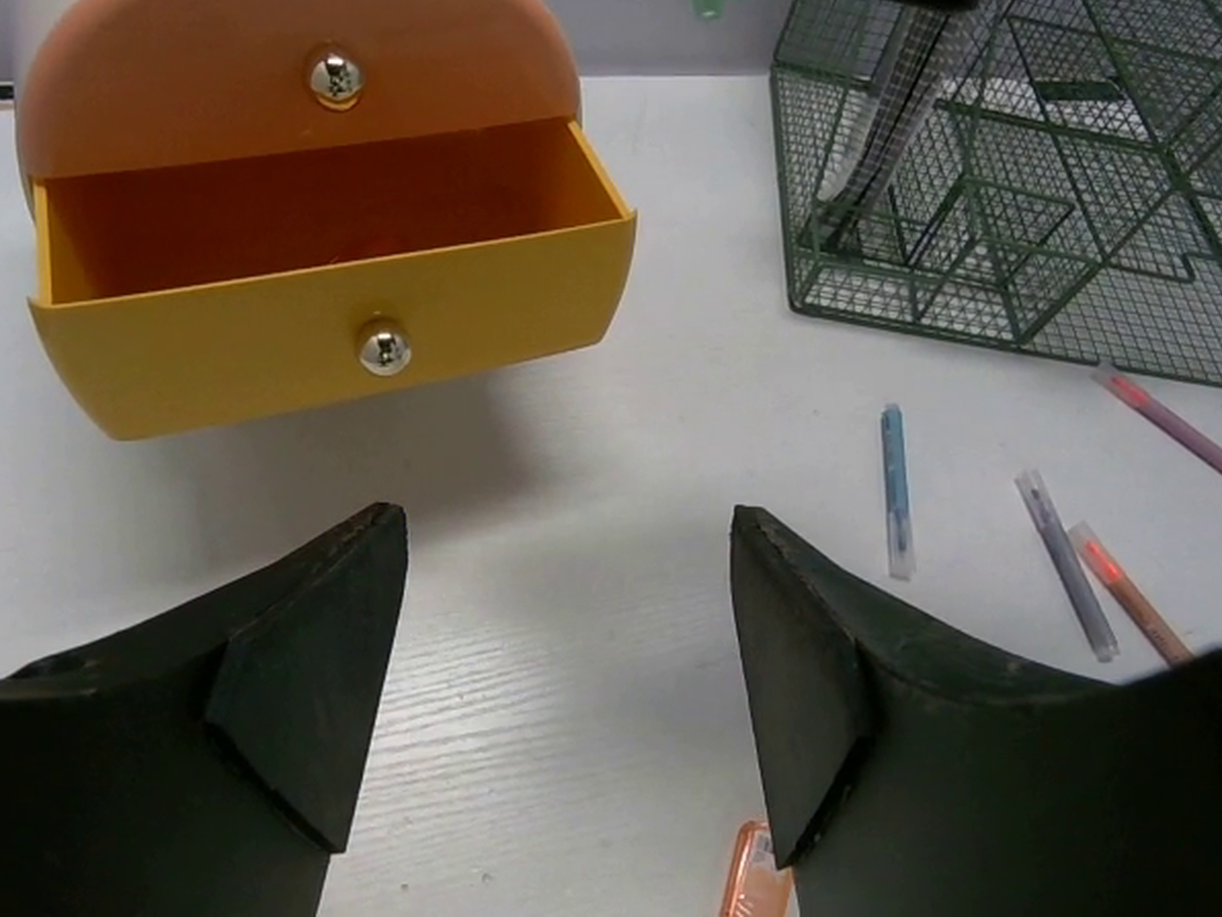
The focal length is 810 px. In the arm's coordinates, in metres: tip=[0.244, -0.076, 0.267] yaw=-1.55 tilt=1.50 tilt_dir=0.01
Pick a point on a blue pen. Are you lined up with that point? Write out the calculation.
Blue pen: at (892, 433)
Where the gripper would land, going straight down: (475, 801)
Gap right in the image ≈ 0.243 m
Gap up in the image ≈ 0.223 m
Image right, in the arm's axes = (cos(yaw), sin(yaw)) = (cos(-1.55), sin(-1.55)) = (0.021, -1.000)
Image up, in the arm's axes = (-sin(yaw), cos(yaw)) = (1.000, 0.021)
Move = gap right · image right + gap up · image up = 0.243 · (0.021, -1.000) + 0.223 · (1.000, 0.021) = (0.228, -0.238) m
Target = tip + move = (0.244, -0.076) + (0.228, -0.238) = (0.472, -0.314) m
Length of the move = √(0.228² + (-0.238)²) = 0.330 m
Lined up (within 0.02 m)? 0.330 ≥ 0.02, so no
